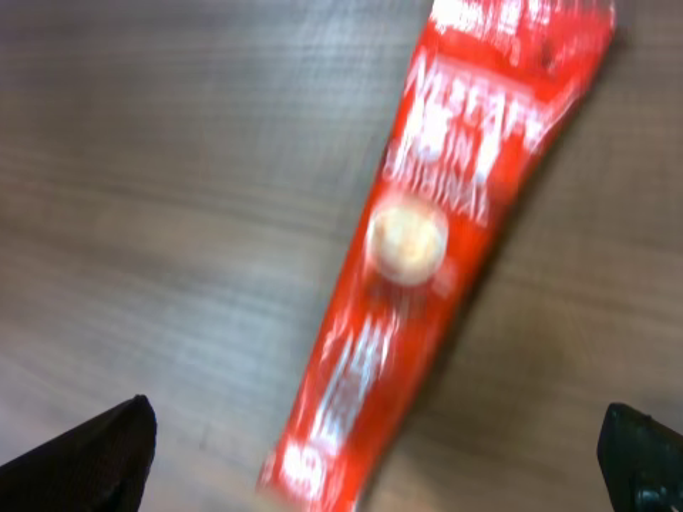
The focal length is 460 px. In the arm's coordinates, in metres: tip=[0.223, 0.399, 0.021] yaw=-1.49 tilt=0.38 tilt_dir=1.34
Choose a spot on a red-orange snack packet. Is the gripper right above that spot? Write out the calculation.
Red-orange snack packet: at (510, 51)
Spot straight below the gripper: (411, 363)
Gap right in the picture ~ 0.017 m
Gap up in the picture ~ 0.073 m
Picture right, in the arm's axes = (cos(yaw), sin(yaw)) = (cos(-1.49), sin(-1.49)) = (0.081, -0.997)
Picture up, in the arm's axes = (-sin(yaw), cos(yaw)) = (0.997, 0.081)
Move = gap right * picture right + gap up * picture up = 0.017 * (0.081, -0.997) + 0.073 * (0.997, 0.081) = (0.074, -0.011) m
New position = tip + move = (0.223, 0.399) + (0.074, -0.011) = (0.297, 0.388) m
Length of the move = sqrt(0.074**2 + (-0.011)**2) = 0.075 m
Lined up (within 0.02 m)? 0.075 >= 0.02, so no
